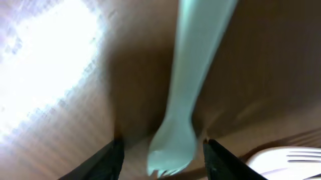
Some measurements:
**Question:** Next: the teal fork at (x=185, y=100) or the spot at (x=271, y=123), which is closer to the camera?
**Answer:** The teal fork at (x=185, y=100)

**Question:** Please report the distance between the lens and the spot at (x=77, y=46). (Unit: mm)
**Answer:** 64 millimeters

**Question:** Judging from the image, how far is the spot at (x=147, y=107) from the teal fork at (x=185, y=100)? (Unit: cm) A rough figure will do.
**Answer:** 2 centimeters

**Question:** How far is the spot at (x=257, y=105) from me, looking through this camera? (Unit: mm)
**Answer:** 91 millimeters

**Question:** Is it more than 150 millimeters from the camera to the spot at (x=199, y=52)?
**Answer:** Nope

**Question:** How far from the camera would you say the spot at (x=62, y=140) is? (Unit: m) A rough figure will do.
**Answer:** 0.09 meters

